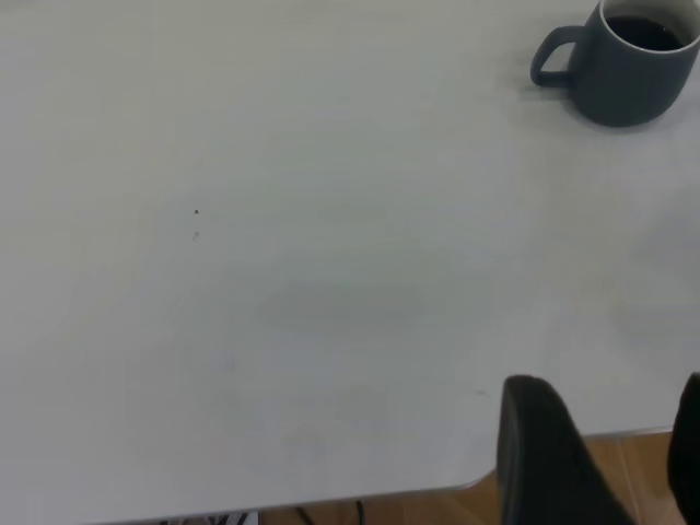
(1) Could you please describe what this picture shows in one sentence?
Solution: A dark grey mug holding a dark liquid sits near the corner of a mostly empty white table, with black gripper fingers in view at the lower right.
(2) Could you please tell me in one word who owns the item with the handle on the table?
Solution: Unknown
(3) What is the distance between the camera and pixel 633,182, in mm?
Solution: 547
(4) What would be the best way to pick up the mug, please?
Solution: Gently by its handle, keeping it upright.
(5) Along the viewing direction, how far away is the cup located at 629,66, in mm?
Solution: 516
